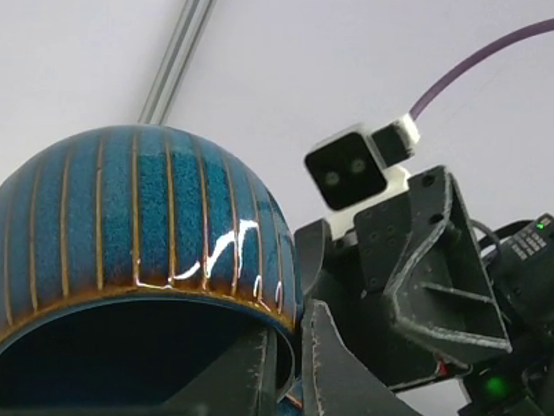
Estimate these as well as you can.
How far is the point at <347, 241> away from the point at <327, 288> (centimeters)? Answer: 4.7 cm
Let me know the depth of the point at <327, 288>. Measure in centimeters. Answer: 27.1 cm
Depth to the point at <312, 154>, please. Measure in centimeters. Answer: 33.0 cm
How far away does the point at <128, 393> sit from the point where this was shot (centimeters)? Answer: 15.3 cm
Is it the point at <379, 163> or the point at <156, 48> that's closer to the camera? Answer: the point at <379, 163>
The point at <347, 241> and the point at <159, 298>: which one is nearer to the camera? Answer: the point at <159, 298>
